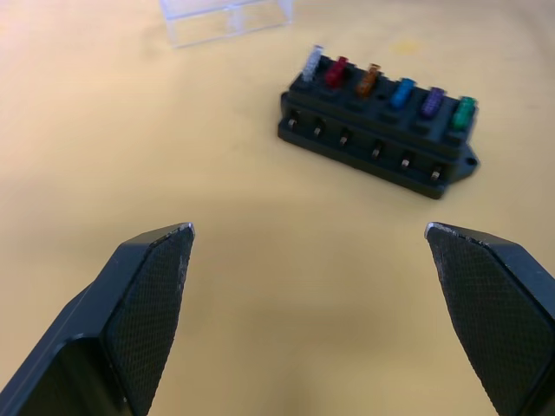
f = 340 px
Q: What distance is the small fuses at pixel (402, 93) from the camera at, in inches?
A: 7.0 inches
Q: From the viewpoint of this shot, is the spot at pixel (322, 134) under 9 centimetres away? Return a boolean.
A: false
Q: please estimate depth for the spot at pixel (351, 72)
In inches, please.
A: 7.4 inches
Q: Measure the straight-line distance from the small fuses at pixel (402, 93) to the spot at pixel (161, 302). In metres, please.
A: 0.157 metres
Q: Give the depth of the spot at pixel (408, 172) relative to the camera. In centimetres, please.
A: 18.0 centimetres
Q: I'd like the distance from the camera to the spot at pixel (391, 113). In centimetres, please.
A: 17.2 centimetres
